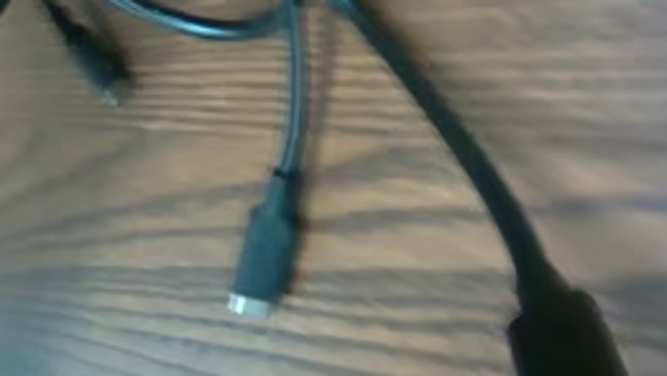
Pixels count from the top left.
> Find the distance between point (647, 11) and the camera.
approx. 13.3 centimetres
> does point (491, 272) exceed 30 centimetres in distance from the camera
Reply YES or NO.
NO
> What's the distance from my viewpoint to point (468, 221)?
approx. 16.2 centimetres
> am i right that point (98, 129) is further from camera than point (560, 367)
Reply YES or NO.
YES
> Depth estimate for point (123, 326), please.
approx. 26.7 centimetres
